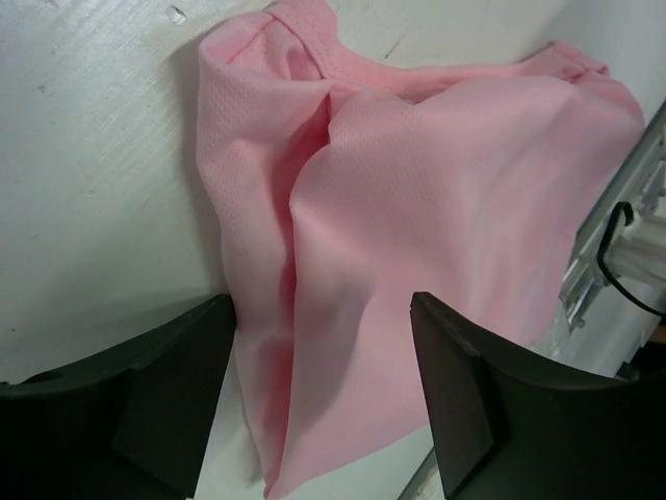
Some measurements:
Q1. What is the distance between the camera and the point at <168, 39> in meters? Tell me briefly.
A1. That's 0.107 m.

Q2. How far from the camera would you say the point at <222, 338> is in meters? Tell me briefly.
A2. 0.138 m, roughly.

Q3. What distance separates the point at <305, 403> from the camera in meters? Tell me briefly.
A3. Approximately 0.158 m.

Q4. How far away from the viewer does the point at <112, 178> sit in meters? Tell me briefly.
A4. The camera is 0.111 m from the point at <112, 178>.

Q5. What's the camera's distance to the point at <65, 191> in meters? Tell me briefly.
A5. Somewhere near 0.105 m.

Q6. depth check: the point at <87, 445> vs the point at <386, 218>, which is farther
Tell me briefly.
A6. I think the point at <386, 218>.

